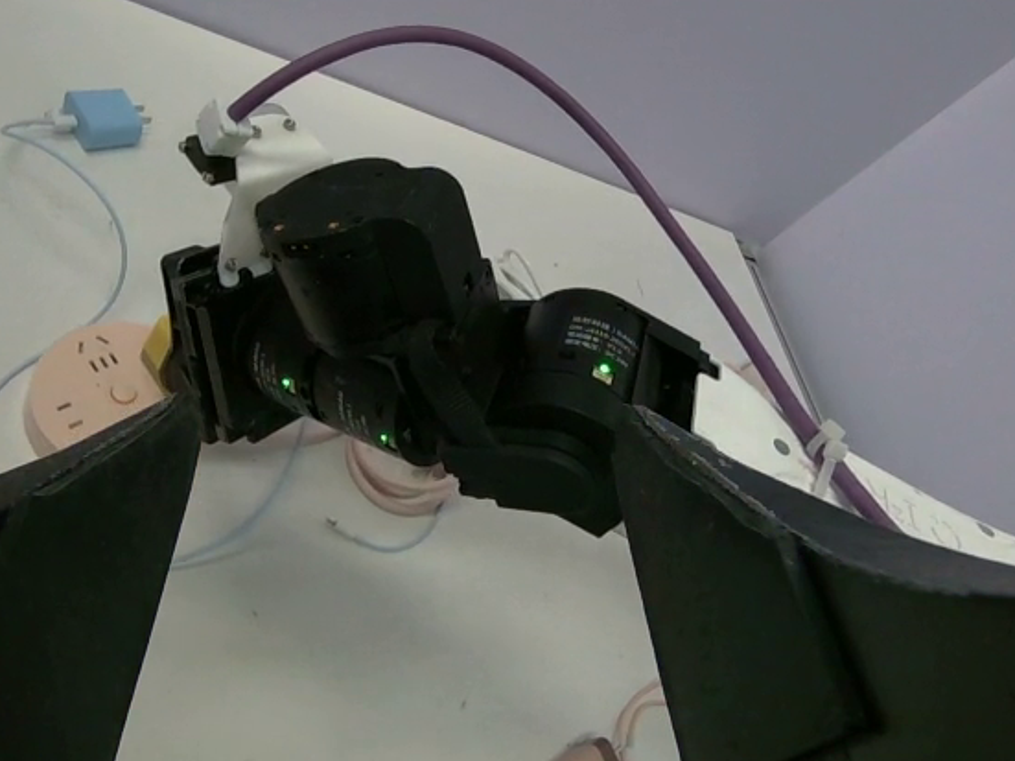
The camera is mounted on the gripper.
What's the grasp width for the plug seen at (102, 118), in mm? 46mm
Compute the real length of the plug seen at (102, 118). I need it in mm. 69mm
